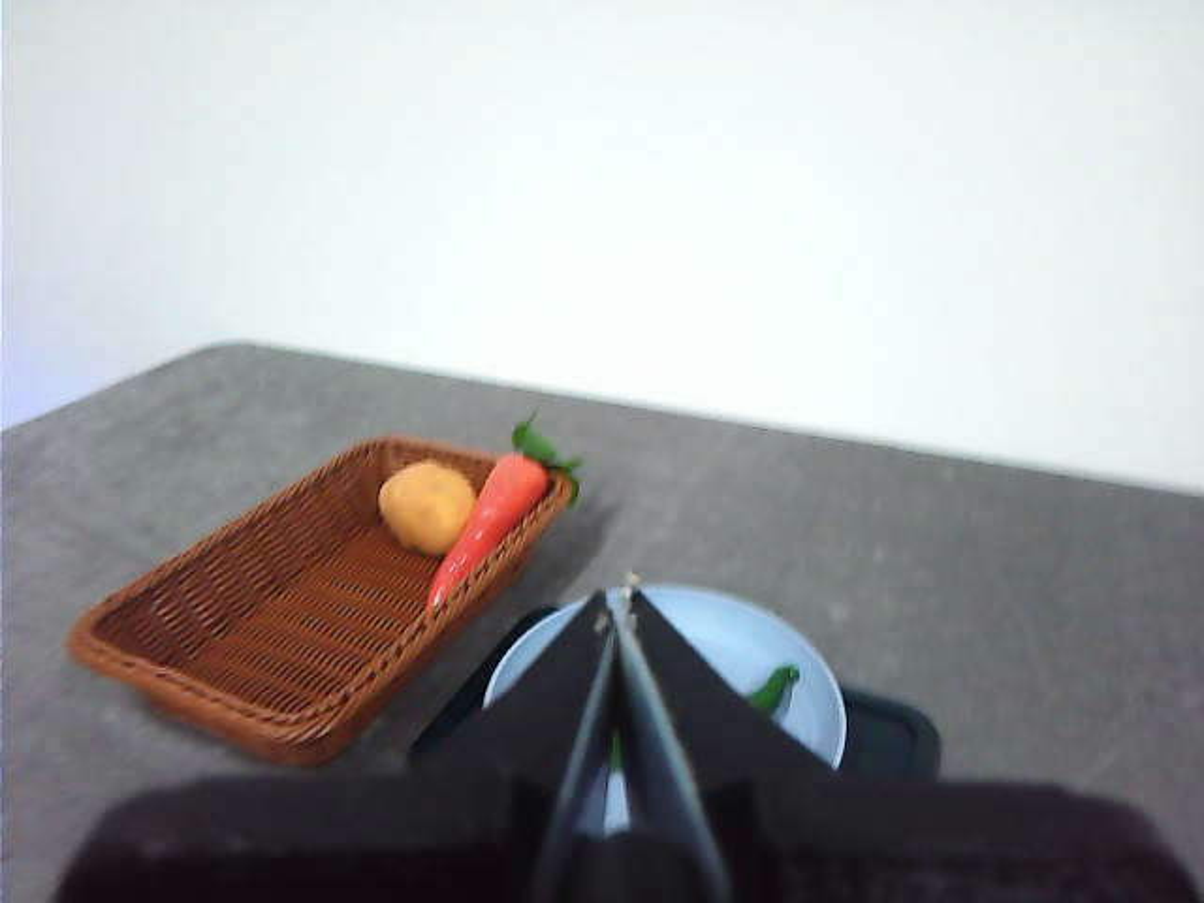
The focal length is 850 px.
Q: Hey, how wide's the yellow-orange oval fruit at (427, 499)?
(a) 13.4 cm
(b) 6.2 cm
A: (b)
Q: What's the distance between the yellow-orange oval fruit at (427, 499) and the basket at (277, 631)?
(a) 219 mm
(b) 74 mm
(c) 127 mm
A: (c)
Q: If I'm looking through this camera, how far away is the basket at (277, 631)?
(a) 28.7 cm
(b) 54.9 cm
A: (b)
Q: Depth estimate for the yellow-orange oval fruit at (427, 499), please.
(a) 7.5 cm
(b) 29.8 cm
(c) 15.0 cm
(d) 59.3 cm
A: (d)
